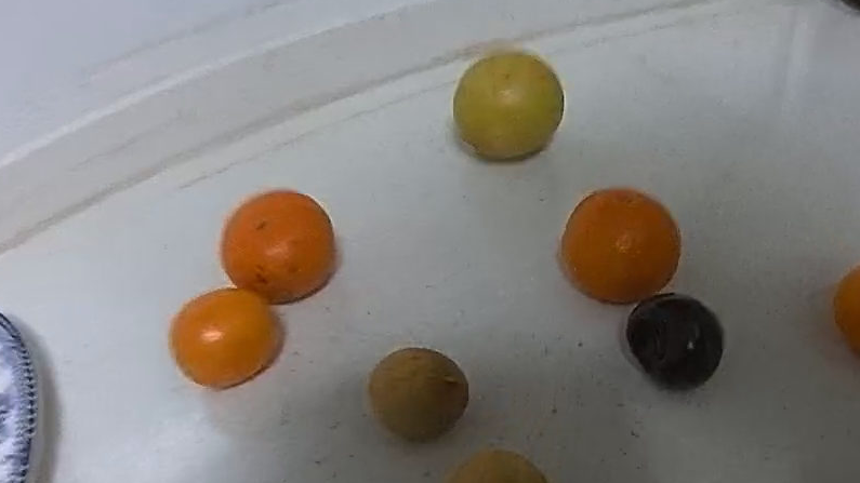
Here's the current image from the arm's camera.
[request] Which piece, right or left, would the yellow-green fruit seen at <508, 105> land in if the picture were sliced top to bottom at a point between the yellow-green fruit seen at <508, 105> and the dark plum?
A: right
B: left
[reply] B: left
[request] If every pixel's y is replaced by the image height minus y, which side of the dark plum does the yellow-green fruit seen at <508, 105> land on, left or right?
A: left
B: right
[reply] A: left
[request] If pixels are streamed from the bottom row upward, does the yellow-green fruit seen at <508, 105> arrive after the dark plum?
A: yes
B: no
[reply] A: yes
